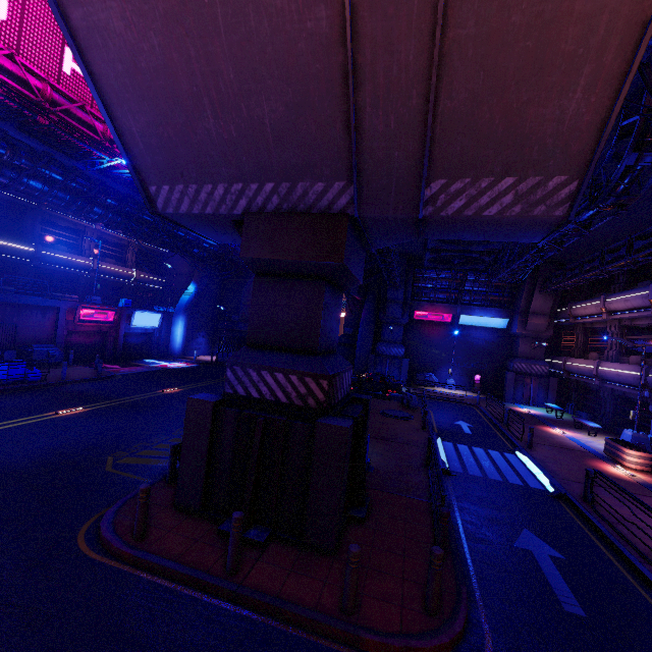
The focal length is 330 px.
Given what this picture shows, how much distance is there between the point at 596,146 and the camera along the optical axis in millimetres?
5598

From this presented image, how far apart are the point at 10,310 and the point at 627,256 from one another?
36.9 m

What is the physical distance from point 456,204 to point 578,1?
3122mm

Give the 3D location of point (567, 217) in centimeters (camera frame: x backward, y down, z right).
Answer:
(-645, -215, 478)

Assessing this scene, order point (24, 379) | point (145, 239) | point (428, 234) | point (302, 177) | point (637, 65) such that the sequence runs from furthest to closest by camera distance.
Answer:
1. point (145, 239)
2. point (24, 379)
3. point (428, 234)
4. point (302, 177)
5. point (637, 65)

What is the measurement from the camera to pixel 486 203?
6.67 meters

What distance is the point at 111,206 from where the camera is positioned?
71.1 ft

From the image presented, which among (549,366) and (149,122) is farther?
(549,366)

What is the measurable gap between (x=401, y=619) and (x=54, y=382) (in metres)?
21.2

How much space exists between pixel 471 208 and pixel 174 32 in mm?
6638

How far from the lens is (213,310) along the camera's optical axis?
39938 millimetres

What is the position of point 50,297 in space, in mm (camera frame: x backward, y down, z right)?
(-24188, -2079, -20446)

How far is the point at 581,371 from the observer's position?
82.2 ft

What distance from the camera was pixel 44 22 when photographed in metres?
25.2

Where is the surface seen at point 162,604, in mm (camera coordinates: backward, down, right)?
(-5457, 4664, -2737)

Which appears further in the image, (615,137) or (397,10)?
(615,137)

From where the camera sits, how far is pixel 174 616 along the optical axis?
17.3 feet

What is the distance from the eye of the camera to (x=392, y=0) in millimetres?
5059

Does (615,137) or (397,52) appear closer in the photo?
(397,52)

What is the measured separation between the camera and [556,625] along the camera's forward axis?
235 inches

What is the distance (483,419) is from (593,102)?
21.0 meters

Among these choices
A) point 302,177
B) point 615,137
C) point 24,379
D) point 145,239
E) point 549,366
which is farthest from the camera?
point 549,366

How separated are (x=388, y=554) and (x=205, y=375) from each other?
23.1 m
